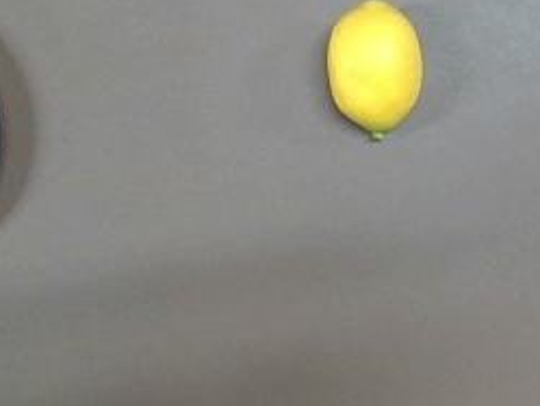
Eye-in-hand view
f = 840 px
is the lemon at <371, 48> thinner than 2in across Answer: Nope
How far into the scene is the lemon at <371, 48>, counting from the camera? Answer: About 54.8cm
